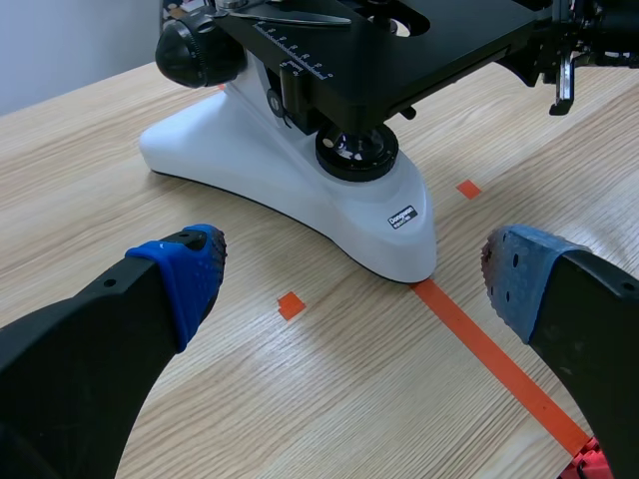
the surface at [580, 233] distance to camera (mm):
368
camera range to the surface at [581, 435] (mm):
270
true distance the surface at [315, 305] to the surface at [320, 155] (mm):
122
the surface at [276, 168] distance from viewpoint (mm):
338
